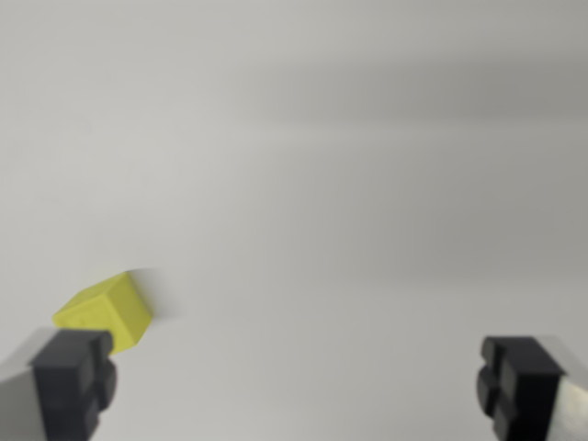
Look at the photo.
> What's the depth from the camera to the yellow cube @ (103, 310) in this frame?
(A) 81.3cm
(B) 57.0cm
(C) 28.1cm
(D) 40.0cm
(D)
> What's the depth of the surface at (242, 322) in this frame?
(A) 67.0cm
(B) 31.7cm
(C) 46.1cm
(C)
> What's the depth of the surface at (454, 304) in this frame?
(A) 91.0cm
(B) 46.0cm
(B)
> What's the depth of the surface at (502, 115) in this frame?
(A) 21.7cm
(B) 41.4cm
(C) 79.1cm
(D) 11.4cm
(B)
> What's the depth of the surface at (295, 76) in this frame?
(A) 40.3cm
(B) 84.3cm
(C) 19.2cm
(A)
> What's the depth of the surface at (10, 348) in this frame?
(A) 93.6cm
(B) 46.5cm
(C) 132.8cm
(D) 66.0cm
(B)
